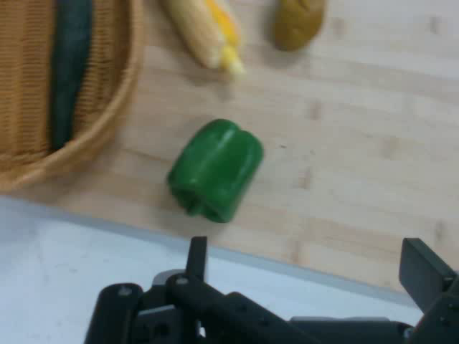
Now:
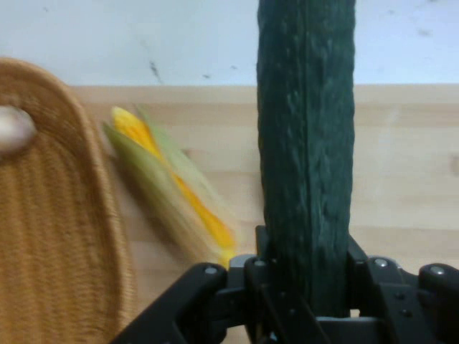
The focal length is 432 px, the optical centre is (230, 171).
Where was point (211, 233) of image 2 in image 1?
[220, 28]
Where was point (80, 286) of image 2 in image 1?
[97, 62]
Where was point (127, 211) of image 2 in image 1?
[148, 16]
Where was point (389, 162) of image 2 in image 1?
[382, 15]
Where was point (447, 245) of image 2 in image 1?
[416, 84]
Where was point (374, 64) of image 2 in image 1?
out of view
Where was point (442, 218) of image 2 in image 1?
[416, 63]
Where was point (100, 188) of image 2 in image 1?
out of view
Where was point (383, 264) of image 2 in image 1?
out of view
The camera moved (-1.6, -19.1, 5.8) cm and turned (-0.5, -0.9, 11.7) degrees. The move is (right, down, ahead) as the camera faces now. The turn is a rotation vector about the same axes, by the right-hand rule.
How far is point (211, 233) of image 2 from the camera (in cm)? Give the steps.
In image 1: (220, 28)
Lens distortion: small
Corrected for the turn = (220, 28) rotated by (0.5, 0.9, -11.7) degrees = (197, 28)
Parallax in y = 28 − 233 = -205 px
Pixels from centre = 28 − 171 = -143 px
Depth = (focal length × move down − pixels from centre × move ahead) ÷ parallax = (432 × (-19.1) − (-143) × 5.8) ÷ (-205) = (-8251.2 − (-829.4)) ÷ (-205) = -7421.8 ÷ (-205) = 36.2 cm
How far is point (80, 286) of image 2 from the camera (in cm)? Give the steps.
In image 1: (97, 62)
Lens distortion: small
Corrected for the turn = (97, 62) rotated by (0.5, 0.9, -11.7) degrees = (84, 87)
Parallax in y = 87 − 286 = -199 px
Pixels from centre = 87 − 171 = -84 px
Depth = (focal length × move down − pixels from centre × move ahead) ÷ parallax = (432 × (-19.1) − (-84) × 5.8) ÷ (-199) = (-8251.2 − (-487.2)) ÷ (-199) = -7764 ÷ (-199) = 39.0 cm
